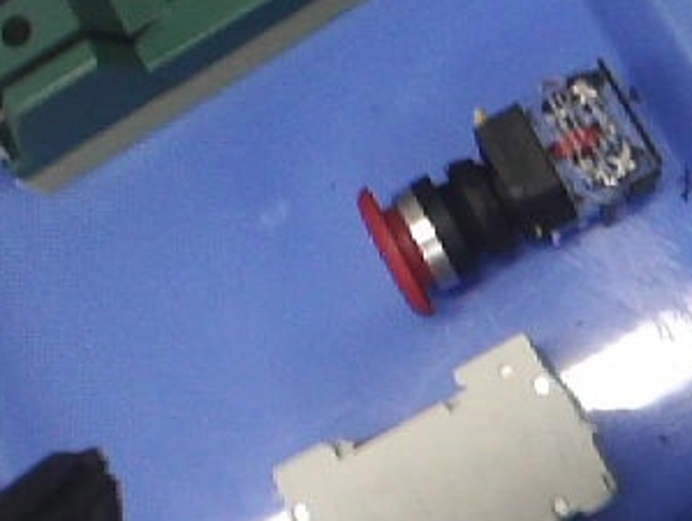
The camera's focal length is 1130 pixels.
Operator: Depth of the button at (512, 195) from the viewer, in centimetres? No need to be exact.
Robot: approx. 29 cm
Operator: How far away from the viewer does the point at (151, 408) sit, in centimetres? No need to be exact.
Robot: approx. 33 cm
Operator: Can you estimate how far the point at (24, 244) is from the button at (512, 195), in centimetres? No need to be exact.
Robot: approx. 15 cm
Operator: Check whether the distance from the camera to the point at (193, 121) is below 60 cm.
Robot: yep
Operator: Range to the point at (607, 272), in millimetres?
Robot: approx. 308 mm
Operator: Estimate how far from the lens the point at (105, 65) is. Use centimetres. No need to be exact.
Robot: approx. 31 cm
